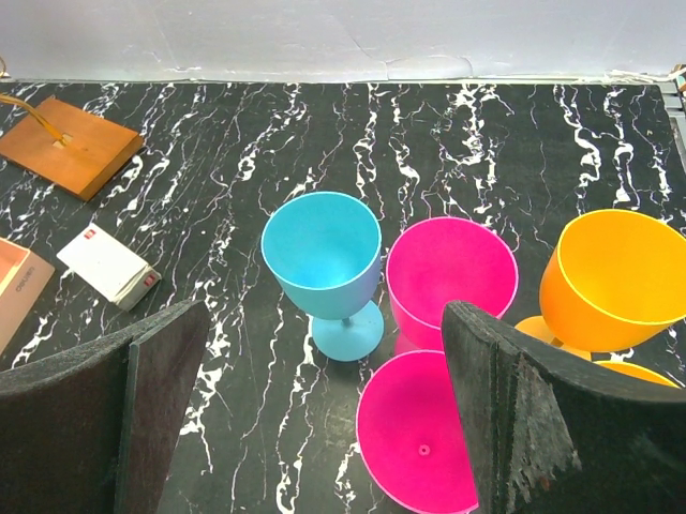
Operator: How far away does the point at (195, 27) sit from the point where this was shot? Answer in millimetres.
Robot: The depth is 633 mm.
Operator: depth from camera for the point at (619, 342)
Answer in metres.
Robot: 0.263 m from the camera.
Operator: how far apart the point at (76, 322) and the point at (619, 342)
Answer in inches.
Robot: About 20.5 in apart.
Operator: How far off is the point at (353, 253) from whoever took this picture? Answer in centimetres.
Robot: The depth is 34.8 cm.
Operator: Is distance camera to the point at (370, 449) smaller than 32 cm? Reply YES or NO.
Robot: YES.
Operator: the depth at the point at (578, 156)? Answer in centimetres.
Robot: Roughly 50.9 cm from the viewpoint.
